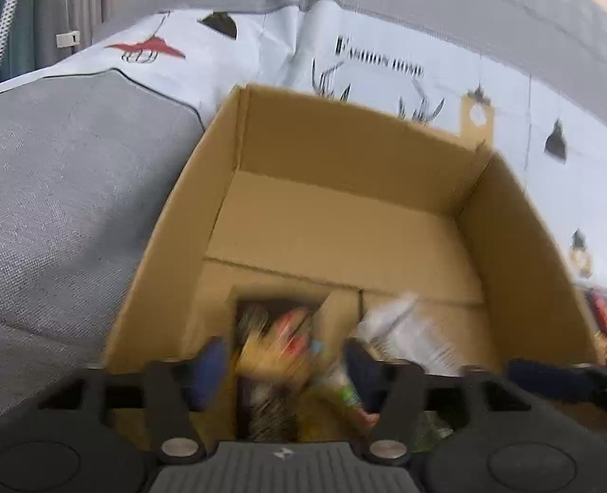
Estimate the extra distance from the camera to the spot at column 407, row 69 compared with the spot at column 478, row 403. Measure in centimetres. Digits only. 35.6
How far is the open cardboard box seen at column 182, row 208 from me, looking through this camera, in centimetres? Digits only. 20.0
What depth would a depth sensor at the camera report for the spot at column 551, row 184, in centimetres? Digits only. 45.2
